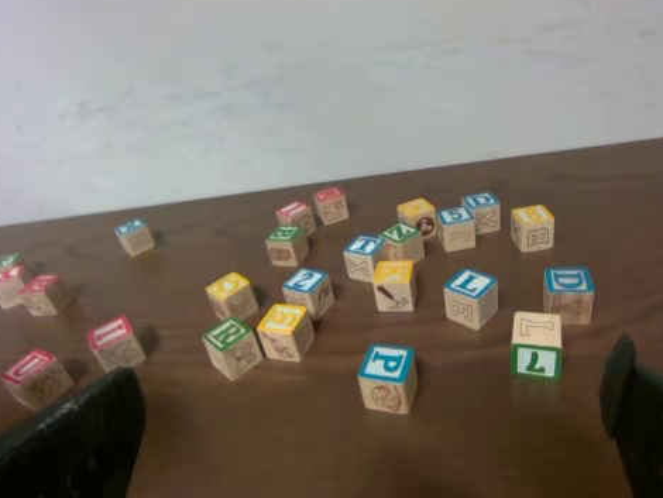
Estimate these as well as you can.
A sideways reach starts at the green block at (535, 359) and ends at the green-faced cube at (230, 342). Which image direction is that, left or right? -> Left
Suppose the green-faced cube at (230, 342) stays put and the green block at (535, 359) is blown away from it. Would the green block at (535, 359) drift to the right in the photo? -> Yes
